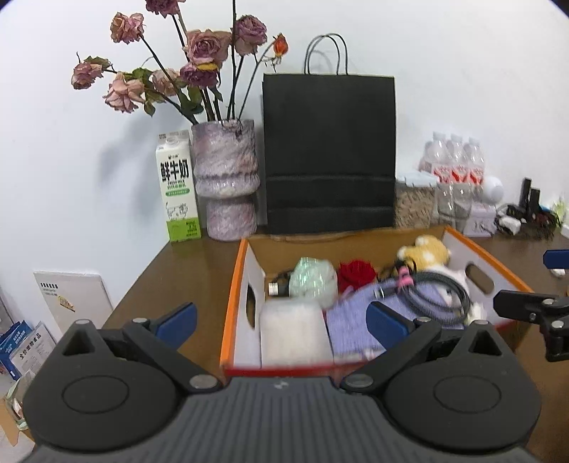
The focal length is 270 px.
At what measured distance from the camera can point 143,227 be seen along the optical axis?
25.94 inches

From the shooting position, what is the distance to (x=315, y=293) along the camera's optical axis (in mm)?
295

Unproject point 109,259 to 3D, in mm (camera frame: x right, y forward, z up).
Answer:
(-537, 701, -67)

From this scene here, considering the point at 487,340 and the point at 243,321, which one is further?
the point at 243,321

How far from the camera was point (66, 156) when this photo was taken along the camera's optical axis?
570mm

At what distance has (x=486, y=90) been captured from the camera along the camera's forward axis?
0.487 metres

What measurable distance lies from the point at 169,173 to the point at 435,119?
2.093ft

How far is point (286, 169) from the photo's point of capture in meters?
0.488

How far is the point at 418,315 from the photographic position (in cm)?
23.7

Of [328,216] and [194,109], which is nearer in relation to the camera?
[194,109]

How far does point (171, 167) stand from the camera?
1.631 ft

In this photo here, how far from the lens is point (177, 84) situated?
0.414 m

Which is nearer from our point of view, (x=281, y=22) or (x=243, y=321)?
(x=243, y=321)

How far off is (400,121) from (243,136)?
375 mm

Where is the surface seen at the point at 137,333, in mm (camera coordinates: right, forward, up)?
(-51, 80, -34)

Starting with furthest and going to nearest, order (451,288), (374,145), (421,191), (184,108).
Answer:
(421,191), (374,145), (184,108), (451,288)

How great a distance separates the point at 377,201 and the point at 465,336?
18.27 inches

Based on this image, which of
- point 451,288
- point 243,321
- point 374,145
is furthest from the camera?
point 374,145

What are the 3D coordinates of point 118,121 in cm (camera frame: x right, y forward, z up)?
(-42.5, 54.5, 30.3)

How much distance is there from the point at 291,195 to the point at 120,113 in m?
0.498

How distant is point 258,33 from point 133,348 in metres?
0.439

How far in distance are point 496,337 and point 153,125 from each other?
0.698m

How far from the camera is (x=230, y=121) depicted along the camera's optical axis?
44.5 cm
